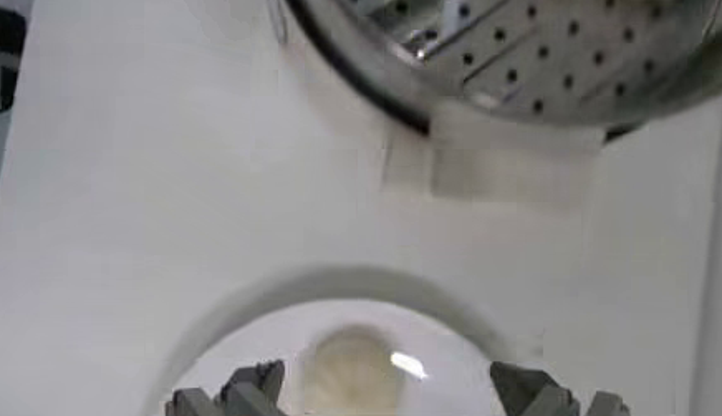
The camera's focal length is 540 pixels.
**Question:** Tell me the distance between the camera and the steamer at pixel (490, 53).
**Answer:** It's 315 millimetres away.

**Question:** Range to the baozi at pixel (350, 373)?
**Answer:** Estimated at 423 millimetres.

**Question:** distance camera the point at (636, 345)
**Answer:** 466 millimetres from the camera.

